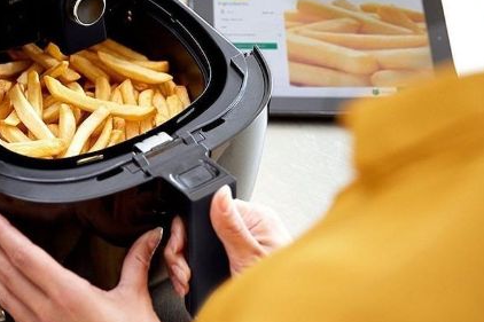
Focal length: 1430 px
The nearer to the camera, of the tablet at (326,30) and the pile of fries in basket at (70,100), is the pile of fries in basket.
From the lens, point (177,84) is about 44 in away.
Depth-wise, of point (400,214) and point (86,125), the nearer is point (400,214).
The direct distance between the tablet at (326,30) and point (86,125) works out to 13 in.
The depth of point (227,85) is 42 in.
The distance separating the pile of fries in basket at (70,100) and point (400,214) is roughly 17 in.
